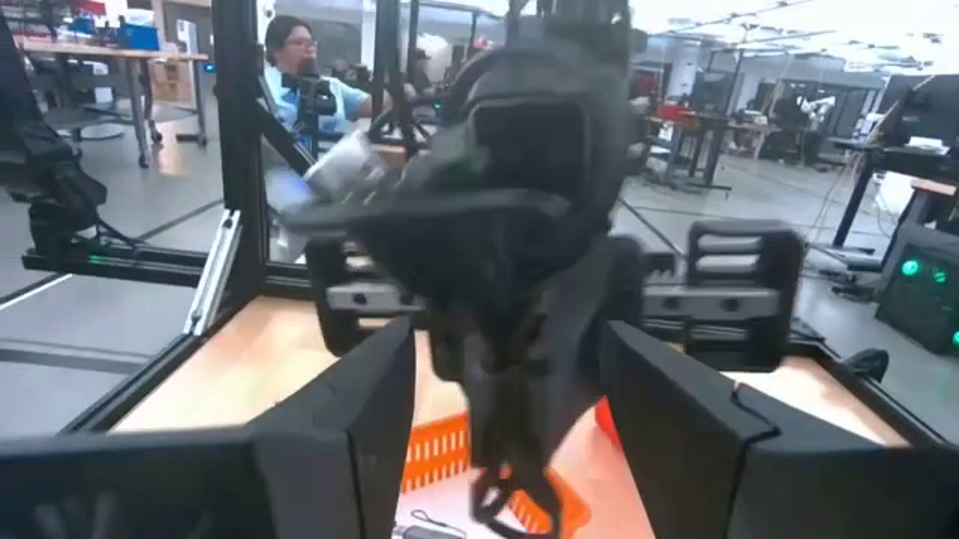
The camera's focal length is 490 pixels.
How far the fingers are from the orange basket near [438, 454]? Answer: approximately 26.4 cm
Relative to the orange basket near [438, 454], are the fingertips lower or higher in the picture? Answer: higher
